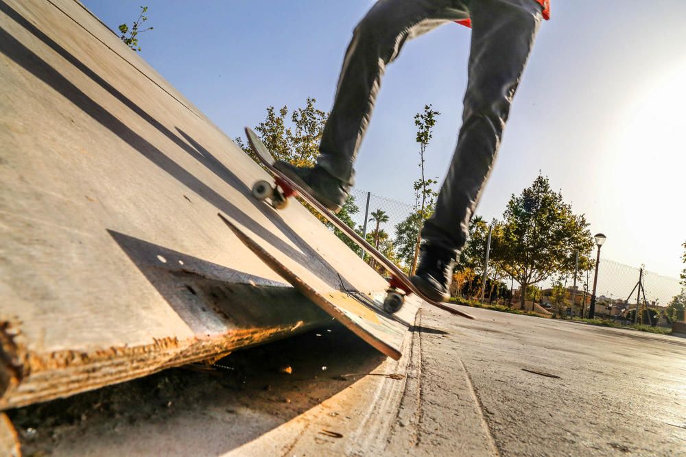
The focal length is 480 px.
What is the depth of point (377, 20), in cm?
128.0
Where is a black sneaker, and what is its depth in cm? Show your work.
Location: (317, 184)
Edge pixels: (276, 161), (345, 200)
Apparent size = sqrt((345 - 276)^2 + (200 - 161)^2) = 79 px
True size: about 21.4 cm
Distance from the camera = focal length * true size / apparent size = 480 * 21.4 / 79 = 130.0 cm
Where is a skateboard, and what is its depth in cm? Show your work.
Location: (293, 188)
Edge pixels: (245, 133), (472, 318)
Apparent size = sqrt((472 - 245)^2 + (318 - 133)^2) = 293 px
True size: about 77.7 cm
Distance from the camera = focal length * true size / apparent size = 480 * 77.7 / 293 = 127.3 cm
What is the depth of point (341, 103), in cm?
130.8
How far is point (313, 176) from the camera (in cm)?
130.1
